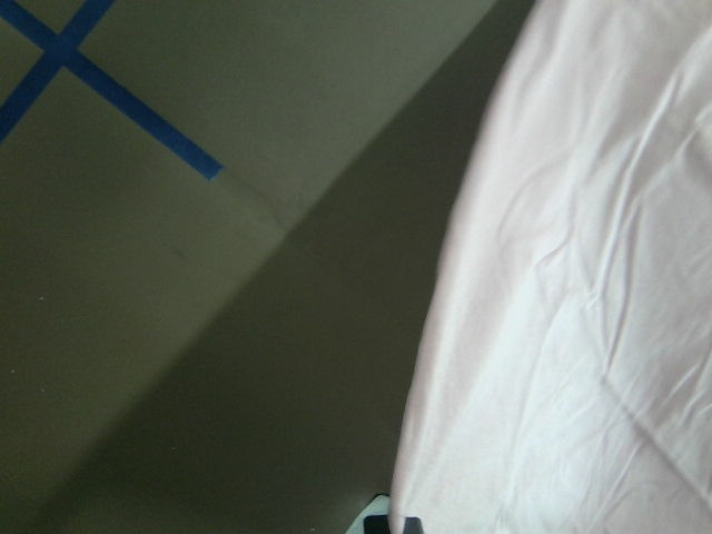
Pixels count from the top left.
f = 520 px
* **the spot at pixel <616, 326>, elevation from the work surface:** 23mm
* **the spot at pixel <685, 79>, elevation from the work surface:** 16mm
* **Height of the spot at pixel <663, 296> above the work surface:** 23mm
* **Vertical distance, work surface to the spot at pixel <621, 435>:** 22mm
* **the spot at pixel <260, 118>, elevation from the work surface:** 0mm
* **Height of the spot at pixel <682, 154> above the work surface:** 16mm
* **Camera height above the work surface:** 295mm
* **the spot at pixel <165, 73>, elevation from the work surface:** 0mm
